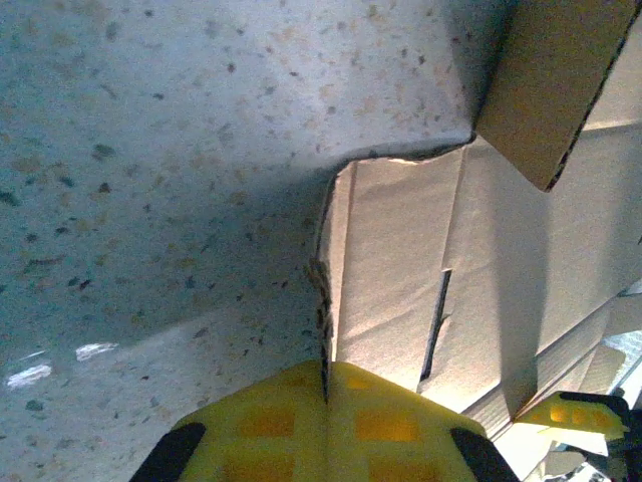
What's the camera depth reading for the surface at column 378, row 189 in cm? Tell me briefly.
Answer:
Roughly 11.6 cm.
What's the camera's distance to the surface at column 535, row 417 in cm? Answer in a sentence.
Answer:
Its depth is about 27.7 cm.
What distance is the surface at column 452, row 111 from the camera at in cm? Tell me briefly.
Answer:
About 12.4 cm.
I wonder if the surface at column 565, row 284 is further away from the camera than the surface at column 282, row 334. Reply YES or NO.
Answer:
YES.
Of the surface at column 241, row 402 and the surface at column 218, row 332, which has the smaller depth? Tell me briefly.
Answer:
Should be the surface at column 241, row 402.
